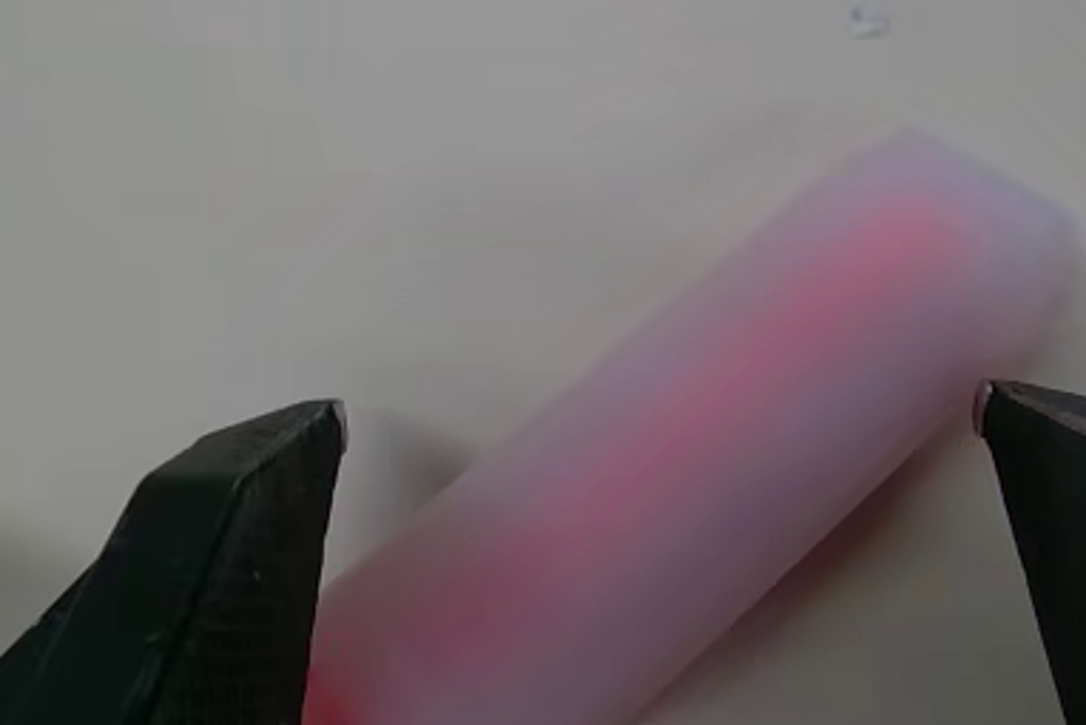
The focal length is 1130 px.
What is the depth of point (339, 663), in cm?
9.3
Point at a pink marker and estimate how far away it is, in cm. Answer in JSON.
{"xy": [493, 646], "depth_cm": 9.3}
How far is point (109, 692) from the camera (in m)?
0.06
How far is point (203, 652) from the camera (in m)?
0.07
